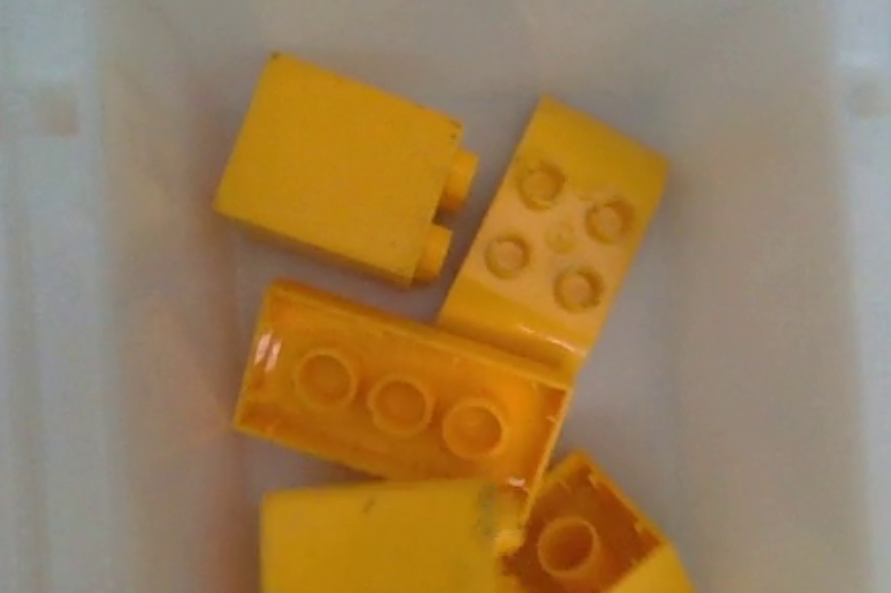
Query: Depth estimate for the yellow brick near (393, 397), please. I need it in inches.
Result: Somewhere near 6.4 inches.
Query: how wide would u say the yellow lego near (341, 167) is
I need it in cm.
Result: It's about 4.3 centimeters across.
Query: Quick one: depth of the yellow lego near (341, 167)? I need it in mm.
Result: 147 millimeters, roughly.
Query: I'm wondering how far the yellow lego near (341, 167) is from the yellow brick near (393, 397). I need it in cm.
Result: roughly 4.6 centimeters
